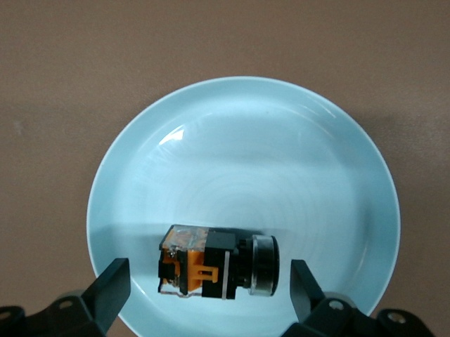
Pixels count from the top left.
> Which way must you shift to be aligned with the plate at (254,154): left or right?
right
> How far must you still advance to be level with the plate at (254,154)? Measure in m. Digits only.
0.010
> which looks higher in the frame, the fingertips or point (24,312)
the fingertips
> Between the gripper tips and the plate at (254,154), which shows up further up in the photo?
the plate at (254,154)
